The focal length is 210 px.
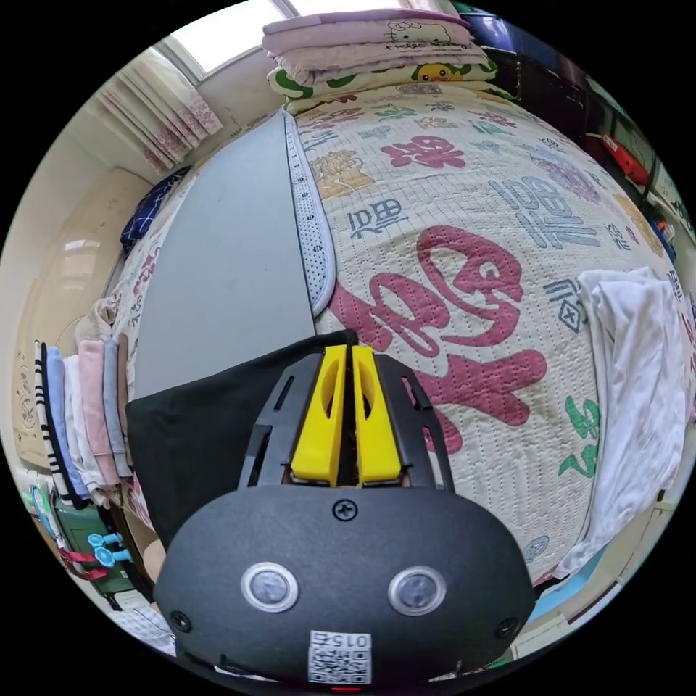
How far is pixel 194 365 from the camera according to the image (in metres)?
0.343

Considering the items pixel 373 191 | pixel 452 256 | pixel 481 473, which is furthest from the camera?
pixel 373 191

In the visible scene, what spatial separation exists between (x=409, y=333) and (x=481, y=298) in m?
0.111

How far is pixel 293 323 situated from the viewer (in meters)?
0.292

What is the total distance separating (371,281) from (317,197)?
25.6 centimetres

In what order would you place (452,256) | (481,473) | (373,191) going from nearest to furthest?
1. (481,473)
2. (452,256)
3. (373,191)

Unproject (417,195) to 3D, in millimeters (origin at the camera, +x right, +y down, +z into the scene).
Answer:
(134, -289, 294)

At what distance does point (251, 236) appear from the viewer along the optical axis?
1.250ft

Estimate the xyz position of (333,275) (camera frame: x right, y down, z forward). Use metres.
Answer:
(-0.015, -0.120, 0.300)

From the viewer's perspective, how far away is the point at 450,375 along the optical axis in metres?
0.231

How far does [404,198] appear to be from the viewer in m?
0.300

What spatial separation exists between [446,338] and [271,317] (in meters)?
0.254

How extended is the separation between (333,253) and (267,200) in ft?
0.950

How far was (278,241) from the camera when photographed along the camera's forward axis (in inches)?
13.71

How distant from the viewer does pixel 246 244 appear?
14.92 inches

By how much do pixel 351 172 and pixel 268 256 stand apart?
274mm

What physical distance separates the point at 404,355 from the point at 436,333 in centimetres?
5.1

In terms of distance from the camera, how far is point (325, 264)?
12.04 inches

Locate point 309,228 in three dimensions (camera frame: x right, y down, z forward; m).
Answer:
(-0.062, -0.232, 0.335)

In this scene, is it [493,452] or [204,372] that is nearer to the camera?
[493,452]

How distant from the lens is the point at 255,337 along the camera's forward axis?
1.012 feet

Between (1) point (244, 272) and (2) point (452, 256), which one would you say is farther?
(1) point (244, 272)

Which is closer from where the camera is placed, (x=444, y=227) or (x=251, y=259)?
(x=444, y=227)
